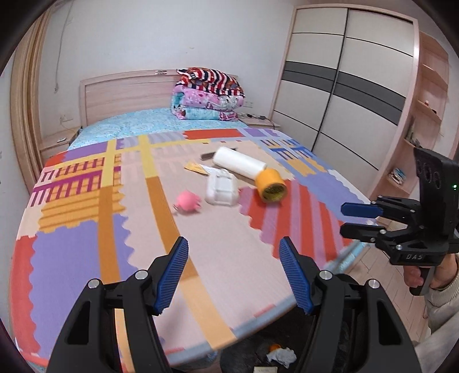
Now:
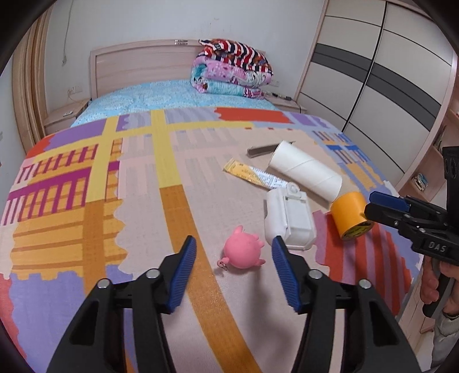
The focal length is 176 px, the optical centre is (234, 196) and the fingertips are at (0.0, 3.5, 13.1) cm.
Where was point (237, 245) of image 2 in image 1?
[184, 197]
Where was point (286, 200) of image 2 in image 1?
[217, 177]
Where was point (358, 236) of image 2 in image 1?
[279, 200]
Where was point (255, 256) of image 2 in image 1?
[194, 203]
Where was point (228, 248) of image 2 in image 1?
[178, 199]
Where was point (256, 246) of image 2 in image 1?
[194, 197]
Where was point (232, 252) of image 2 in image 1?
[180, 201]
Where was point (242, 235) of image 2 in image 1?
[188, 193]
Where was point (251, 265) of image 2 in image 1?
[192, 208]
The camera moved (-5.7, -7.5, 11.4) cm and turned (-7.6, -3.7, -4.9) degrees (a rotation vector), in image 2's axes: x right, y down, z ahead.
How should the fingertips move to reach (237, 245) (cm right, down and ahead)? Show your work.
Match in image 1: (184, 197)
Lens distortion: small
With the camera's turn undone = (184, 197) rotated by (7.6, 3.7, 4.9) degrees = (197, 170)
Parallax in y = 170 - 245 = -75 px
Pixels from centre = 170 - 196 = -26 px
Depth = (focal length * move down - pixels from centre * move ahead) / parallax = (176 * (-7.5) - (-26) * 11.4) / (-75) = (-1320 - (-296.4)) / (-75) = -1023.6 / (-75) = 13.6 cm
Right of the camera = (x - centre x) * depth / focal length = (237 - 234) * 13.6 / 176 = 0.2 cm
Down from the camera = (y - centre y) * depth / focal length = (245 - 196) * 13.6 / 176 = 3.8 cm
Offset = (right, down, depth) - fingertips = (0.2, 3.8, 13.6) - (0.0, 3.5, 13.1) = (0.2, 0.3, 0.5) cm
Would the fingertips close on that exact spot? yes
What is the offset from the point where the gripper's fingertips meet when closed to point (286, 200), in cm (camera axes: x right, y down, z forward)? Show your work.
Match in image 1: (217, 177)
Lens distortion: small
With the camera's turn undone = (217, 177) rotated by (7.6, 3.7, 4.9) degrees = (231, 152)
Parallax in x = 231 - 286 = -55 px
Pixels from centre = 231 - 234 = -3 px
Depth = (focal length * move right - pixels from centre * move ahead) / parallax = (176 * (-5.7) - (-3) * 11.4) / (-55) = (-1003.2 - (-34.2)) / (-55) = -969 / (-55) = 17.6 cm
Right of the camera ≈ 5.4 cm
Down from the camera ≈ 0.5 cm
Offset = (right, down, depth) - fingertips = (5.4, 0.5, 17.6) - (0.0, 3.5, 13.1) = (5.4, -3.0, 4.5) cm
Would the fingertips close on that exact spot? no
